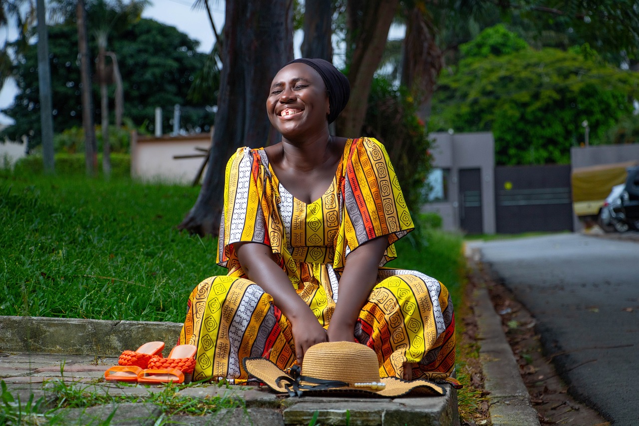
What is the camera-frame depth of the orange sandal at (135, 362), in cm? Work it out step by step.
Edge pixels: (105, 379), (163, 342)
Real span parallel to the image plane ≈ 25.7 cm
Span in pixels = √((163 − 105)² + (379 − 342)²) = 69 px
Focal length ≈ 650 px
Distance from the camera = focal length × real span / span in pixels = 650 × 25.7 / 69 = 242.1 cm
